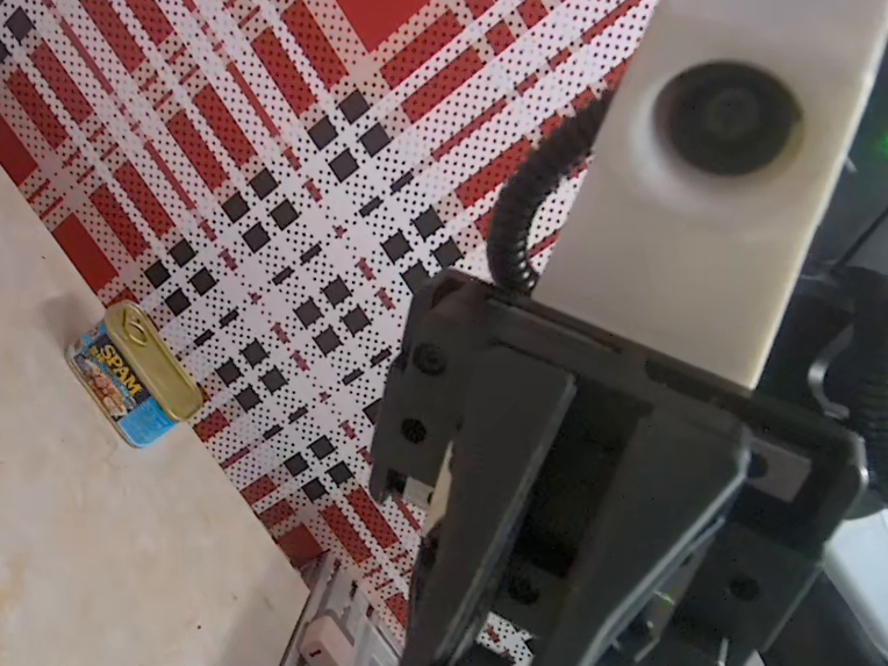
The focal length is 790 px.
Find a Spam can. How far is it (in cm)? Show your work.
Pixel: (131, 372)
Endpoints: (97, 400), (169, 349)
Apparent size = sqrt((169 - 97)^2 + (400 - 349)^2) = 88 px
Real size: about 6.7 cm
Depth = focal length * real size / apparent size = 790 * 6.7 / 88 = 60.1 cm
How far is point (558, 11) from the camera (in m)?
0.609
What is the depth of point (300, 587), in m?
0.740
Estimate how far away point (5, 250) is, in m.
0.612
